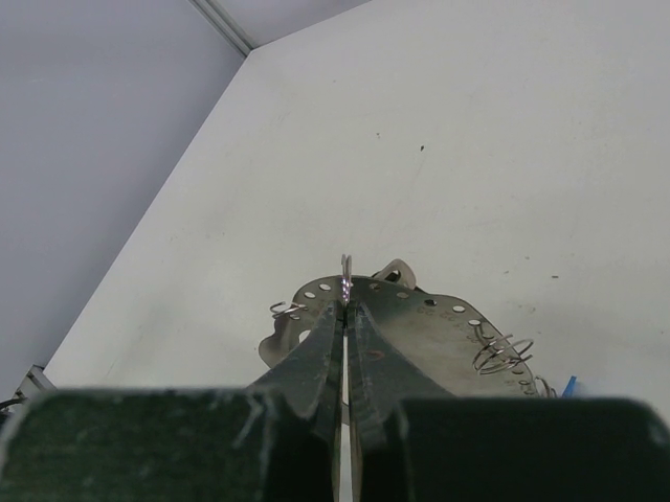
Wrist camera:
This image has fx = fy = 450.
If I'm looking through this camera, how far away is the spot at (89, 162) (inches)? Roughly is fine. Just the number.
31
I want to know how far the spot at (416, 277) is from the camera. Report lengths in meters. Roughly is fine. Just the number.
0.35
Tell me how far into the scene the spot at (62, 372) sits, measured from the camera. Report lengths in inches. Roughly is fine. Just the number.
26
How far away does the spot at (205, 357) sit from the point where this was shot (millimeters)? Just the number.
466
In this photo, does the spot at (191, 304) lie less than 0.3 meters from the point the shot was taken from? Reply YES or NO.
NO
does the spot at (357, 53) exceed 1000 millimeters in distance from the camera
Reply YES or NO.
NO
